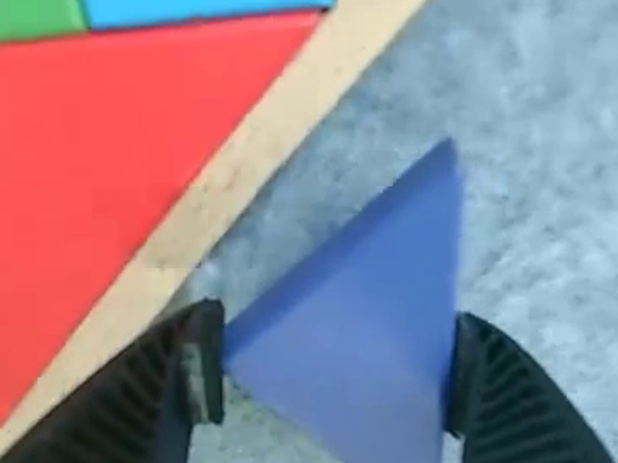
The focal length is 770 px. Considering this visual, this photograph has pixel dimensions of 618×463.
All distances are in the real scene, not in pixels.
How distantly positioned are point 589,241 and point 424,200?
0.045 meters

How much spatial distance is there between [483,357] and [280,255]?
4.2 cm

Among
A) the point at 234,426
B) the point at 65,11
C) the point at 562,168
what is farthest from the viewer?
the point at 234,426

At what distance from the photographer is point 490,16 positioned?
0.118 meters

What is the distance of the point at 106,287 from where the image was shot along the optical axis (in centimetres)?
13.3

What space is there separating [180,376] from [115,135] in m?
0.038

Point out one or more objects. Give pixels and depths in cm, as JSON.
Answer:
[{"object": "red triangle", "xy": [62, 169], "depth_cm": 12.2}, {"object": "dark blue triangle", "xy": [361, 323], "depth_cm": 11.6}]

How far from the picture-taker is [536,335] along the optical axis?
146 millimetres

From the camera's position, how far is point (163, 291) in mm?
134

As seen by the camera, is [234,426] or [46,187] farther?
[234,426]

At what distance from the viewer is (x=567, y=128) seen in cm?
12.7

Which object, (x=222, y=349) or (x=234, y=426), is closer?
(x=222, y=349)

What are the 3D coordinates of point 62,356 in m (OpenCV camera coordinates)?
(-0.044, 0.022, 0.139)

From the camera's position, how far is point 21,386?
0.142 meters

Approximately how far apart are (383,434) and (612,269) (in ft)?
0.168

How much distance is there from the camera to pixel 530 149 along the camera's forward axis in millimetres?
129

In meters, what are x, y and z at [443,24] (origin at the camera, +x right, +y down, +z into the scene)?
(0.021, -0.032, 0.119)

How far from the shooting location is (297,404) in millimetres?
123
